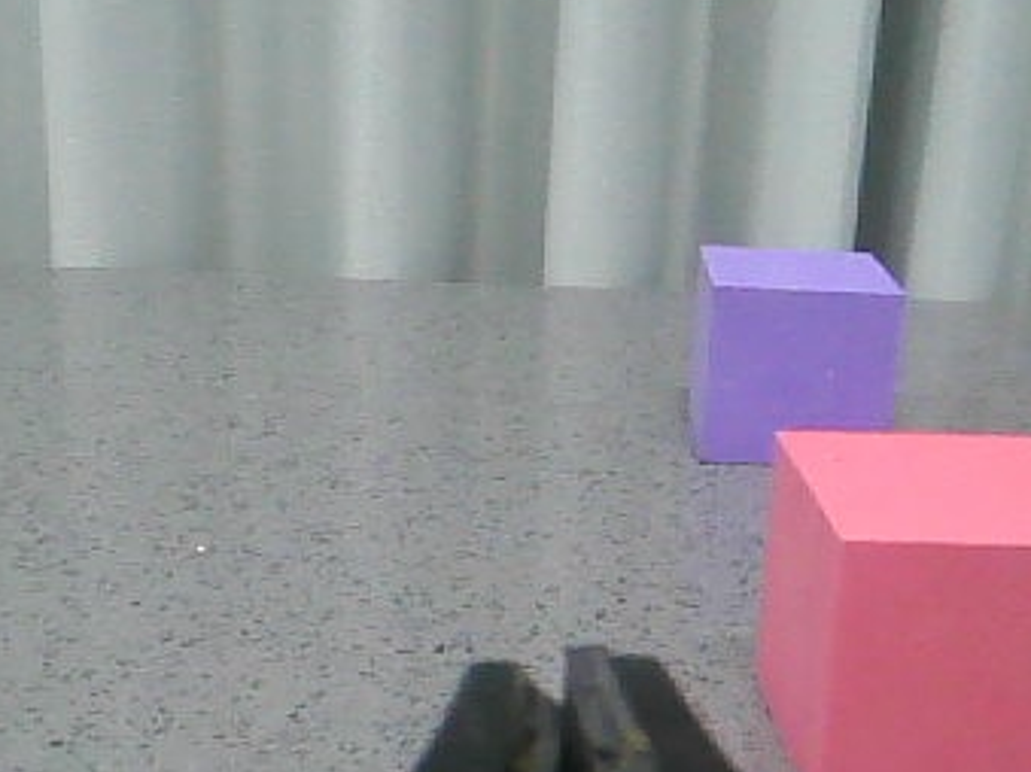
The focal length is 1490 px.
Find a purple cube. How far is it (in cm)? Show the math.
Pixel: (801, 332)
Endpoints: (696, 352), (896, 362)
Size in the image = √((896 − 696)² + (362 − 352)²) = 200 px
Actual size ≈ 6.4 cm
Depth = focal length × actual size ÷ size in the image = 1490 × 6.4 ÷ 200 = 47.7 cm
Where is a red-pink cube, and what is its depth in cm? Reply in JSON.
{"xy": [956, 591], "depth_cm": 28.3}
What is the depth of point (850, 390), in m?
0.480
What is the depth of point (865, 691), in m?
0.290
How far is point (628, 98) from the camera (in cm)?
69.3
